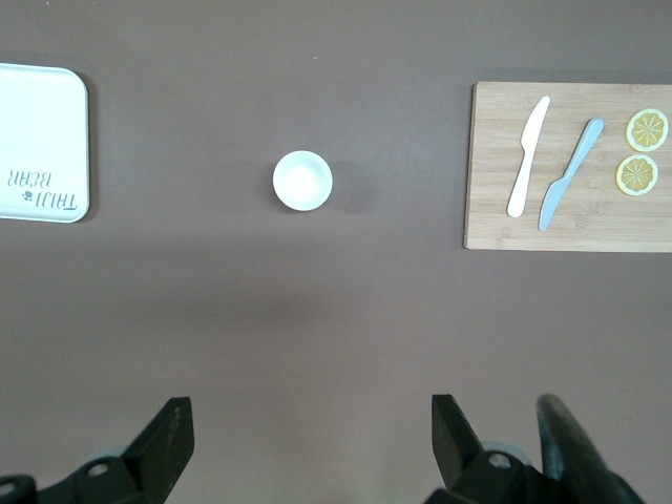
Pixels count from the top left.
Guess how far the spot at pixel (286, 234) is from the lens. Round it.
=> 24 inches
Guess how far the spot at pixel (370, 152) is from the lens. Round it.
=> 23 inches
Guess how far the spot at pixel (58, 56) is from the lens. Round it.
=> 23 inches
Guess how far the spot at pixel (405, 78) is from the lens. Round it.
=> 23 inches
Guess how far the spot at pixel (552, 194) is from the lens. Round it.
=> 23 inches
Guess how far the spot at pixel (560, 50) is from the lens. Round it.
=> 23 inches
